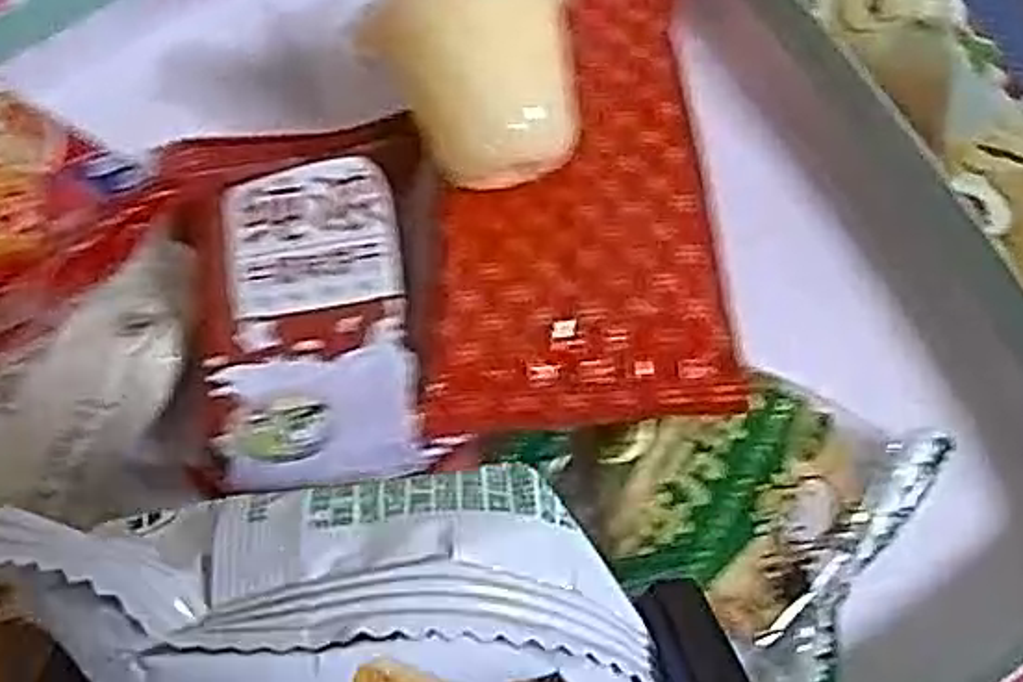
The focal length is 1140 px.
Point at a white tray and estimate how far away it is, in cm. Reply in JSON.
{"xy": [918, 295], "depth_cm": 22.2}
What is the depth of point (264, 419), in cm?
21.0
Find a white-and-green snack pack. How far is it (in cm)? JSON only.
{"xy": [362, 666], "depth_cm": 9.4}
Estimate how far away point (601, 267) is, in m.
0.211
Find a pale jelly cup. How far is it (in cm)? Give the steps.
Position in the image: (482, 63)
Edge pixels: (381, 71), (574, 66)
Size in the image = sqrt((574 - 381)^2 + (71 - 66)^2) = 193 px
Real size: about 3.7 cm
Depth = focal length * real size / size in the image = 1140 * 3.7 / 193 = 21.9 cm
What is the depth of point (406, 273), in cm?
22.2
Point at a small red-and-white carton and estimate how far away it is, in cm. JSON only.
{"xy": [303, 295], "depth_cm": 21.8}
